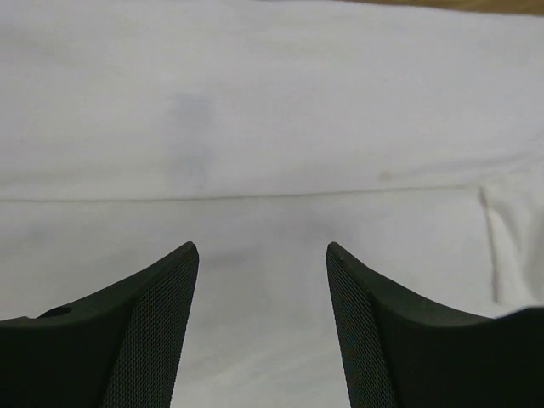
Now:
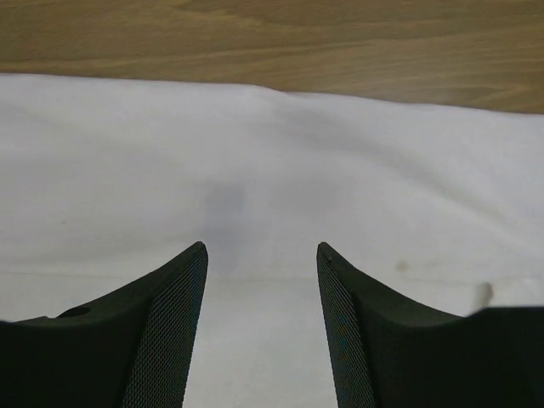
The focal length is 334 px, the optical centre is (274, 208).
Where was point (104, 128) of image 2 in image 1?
[86, 43]
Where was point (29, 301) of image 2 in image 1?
[2, 232]
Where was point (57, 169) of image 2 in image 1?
[36, 86]
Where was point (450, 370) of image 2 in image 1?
on the gripper
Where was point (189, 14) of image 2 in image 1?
out of view
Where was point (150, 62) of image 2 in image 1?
out of view
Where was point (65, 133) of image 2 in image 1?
[45, 47]
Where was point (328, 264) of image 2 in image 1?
on the gripper
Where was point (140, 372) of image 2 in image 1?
on the gripper
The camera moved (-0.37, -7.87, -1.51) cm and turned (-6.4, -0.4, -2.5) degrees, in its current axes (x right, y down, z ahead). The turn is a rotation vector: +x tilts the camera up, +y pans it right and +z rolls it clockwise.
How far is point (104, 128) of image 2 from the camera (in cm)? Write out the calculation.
Match in image 1: (86, 43)
Lens distortion: small
Corrected for the turn = (86, 43) rotated by (6.4, 0.4, 2.5) degrees = (85, -14)
Shift in y = -14 − 128 = -142 px
Pixels from centre = -14 − 208 = -222 px
Depth = (focal length × move down − pixels from centre × move ahead) ÷ shift = (334 × (-7.87) − (-222) × (-1.51)) ÷ (-142) = (-2628.58 − 335.22) ÷ (-142) = -2963.8 ÷ (-142) = 20.9 cm
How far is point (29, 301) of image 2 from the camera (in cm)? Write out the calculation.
Match in image 1: (2, 232)
Lens distortion: small
Corrected for the turn = (2, 232) rotated by (6.4, 0.4, 2.5) degrees = (6, 183)
Shift in y = 183 − 301 = -118 px
Pixels from centre = 183 − 208 = -25 px
Depth = (focal length × move down − pixels from centre × move ahead) ÷ shift = (334 × (-7.87) − (-25) × (-1.51)) ÷ (-118) = (-2628.58 − 37.75) ÷ (-118) = -2666.33 ÷ (-118) = 22.6 cm
